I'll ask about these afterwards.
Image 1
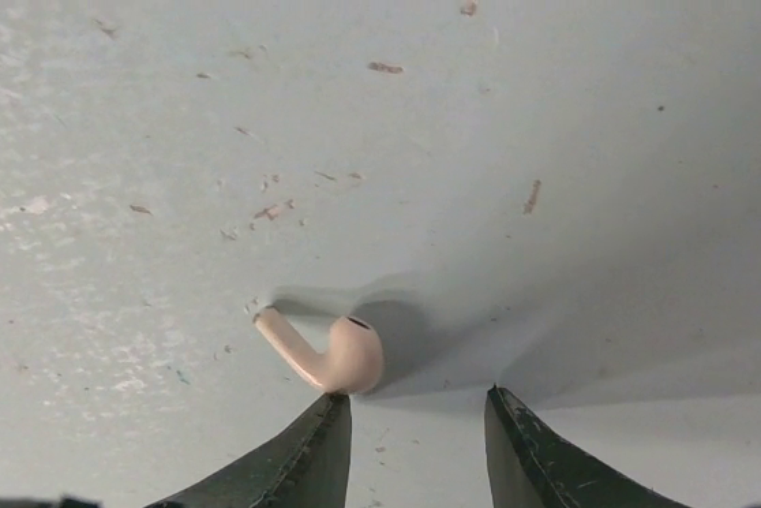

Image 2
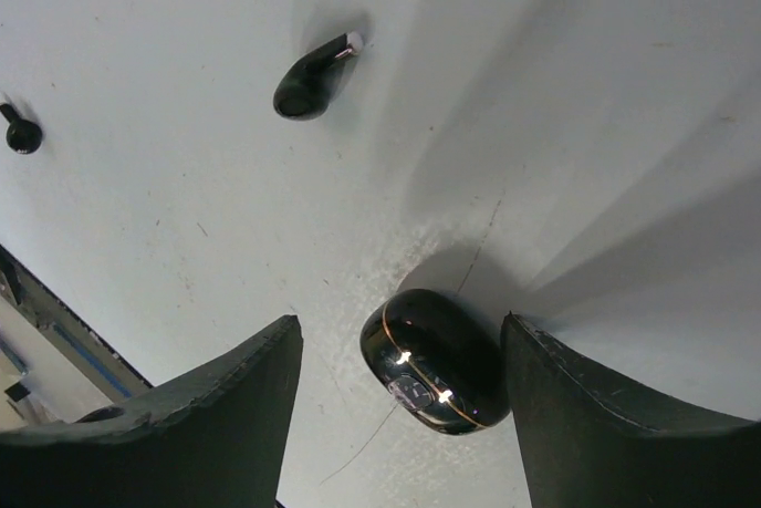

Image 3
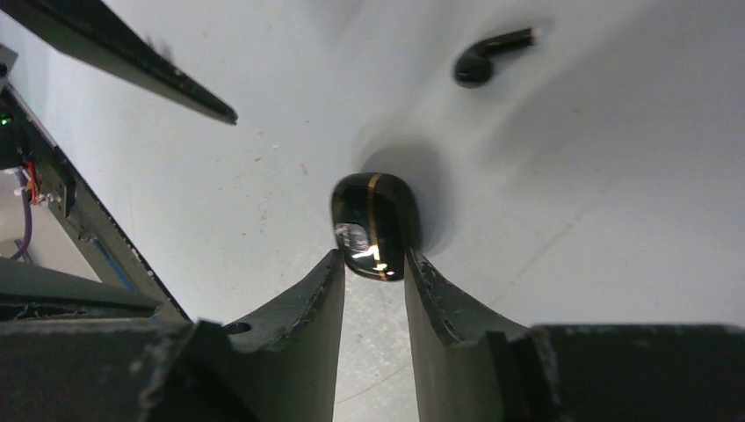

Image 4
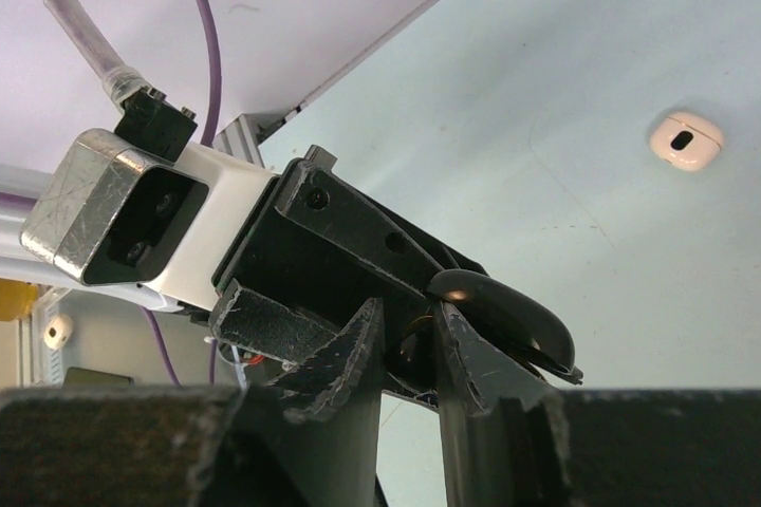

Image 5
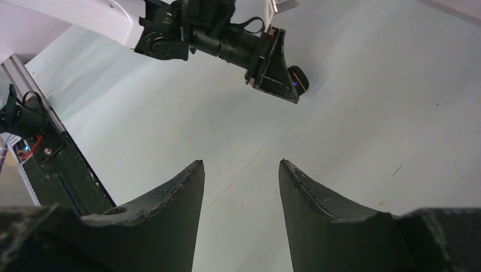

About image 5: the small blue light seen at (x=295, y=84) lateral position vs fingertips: 9.1 centimeters to the right
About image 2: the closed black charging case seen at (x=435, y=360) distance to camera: 14.4 centimeters
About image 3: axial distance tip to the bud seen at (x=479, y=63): 4.3 centimeters
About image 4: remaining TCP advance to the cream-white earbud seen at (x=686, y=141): 24.1 centimeters
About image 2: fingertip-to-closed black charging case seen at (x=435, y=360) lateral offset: 1.1 centimeters to the right
